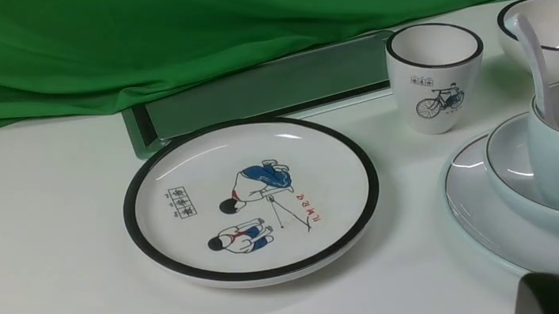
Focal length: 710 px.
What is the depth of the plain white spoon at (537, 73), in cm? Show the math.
Actual size: about 6.9 cm
Endpoints: (515, 13), (551, 109)
Size in the image = sqrt((551 - 515)^2 + (109 - 13)^2) = 103 px
Distance from the camera = focal length * actual size / size in the image = 710 * 6.9 / 103 = 47.6 cm
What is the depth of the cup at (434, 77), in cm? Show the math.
Actual size: about 9.3 cm
Endpoints: (434, 23), (434, 134)
Size in the image = 134 - 23 = 111 px
Distance from the camera = focal length * actual size / size in the image = 710 * 9.3 / 111 = 59.5 cm
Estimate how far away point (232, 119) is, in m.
0.642
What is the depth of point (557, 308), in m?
0.099
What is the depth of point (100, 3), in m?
0.648
